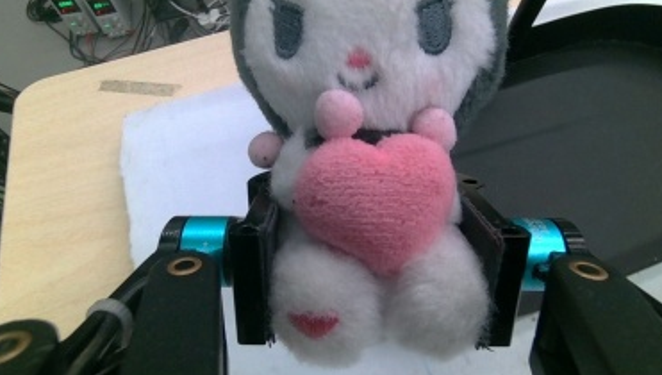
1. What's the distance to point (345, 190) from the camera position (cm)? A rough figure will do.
The camera is 8 cm from point (345, 190).
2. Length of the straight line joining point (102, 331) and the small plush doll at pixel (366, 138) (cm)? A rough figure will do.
Approximately 6 cm.
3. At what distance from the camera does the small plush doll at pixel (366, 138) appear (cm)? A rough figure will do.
The camera is 9 cm from the small plush doll at pixel (366, 138).
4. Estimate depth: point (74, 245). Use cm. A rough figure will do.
Close to 23 cm.
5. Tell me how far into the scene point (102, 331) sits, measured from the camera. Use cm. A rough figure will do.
About 6 cm.
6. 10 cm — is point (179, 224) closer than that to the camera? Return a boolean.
True
